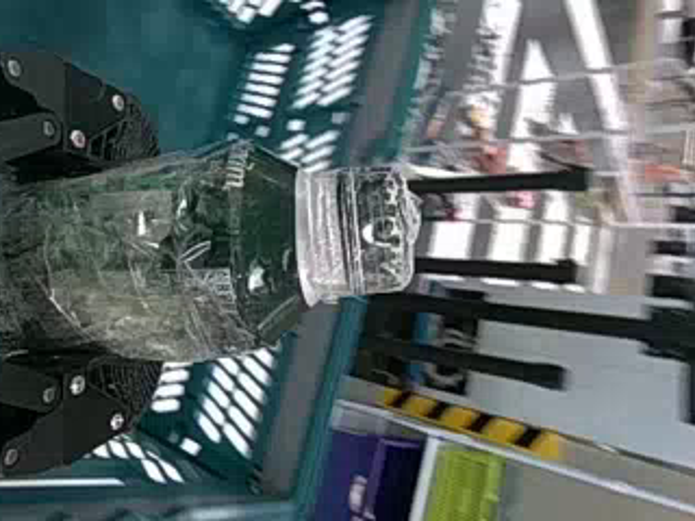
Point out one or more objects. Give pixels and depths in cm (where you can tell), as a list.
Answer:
- bottle (133, 261): 13.2 cm
- wire rack (559, 135)

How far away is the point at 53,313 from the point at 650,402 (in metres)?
1.967

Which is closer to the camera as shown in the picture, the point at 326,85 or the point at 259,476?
the point at 259,476

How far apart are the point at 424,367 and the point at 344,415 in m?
0.448

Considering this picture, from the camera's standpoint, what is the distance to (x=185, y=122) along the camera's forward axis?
0.483 metres

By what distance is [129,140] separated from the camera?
16.2cm

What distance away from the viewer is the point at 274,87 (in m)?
0.474

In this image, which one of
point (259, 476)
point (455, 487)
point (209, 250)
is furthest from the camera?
point (455, 487)

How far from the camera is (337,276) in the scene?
0.142 meters

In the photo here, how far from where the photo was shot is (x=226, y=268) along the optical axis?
0.128m

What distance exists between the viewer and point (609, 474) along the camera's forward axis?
1.629 m

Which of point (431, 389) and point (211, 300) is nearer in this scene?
point (211, 300)

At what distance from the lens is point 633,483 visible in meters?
1.583

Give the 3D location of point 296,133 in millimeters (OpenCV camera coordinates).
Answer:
(-46, -115, 424)

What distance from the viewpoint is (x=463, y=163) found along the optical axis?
2.067 m

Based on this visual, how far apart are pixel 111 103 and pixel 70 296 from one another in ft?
0.213

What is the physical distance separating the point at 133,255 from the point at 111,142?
0.153ft

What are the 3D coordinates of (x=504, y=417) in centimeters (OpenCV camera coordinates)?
(62.4, 62.7, 189.5)
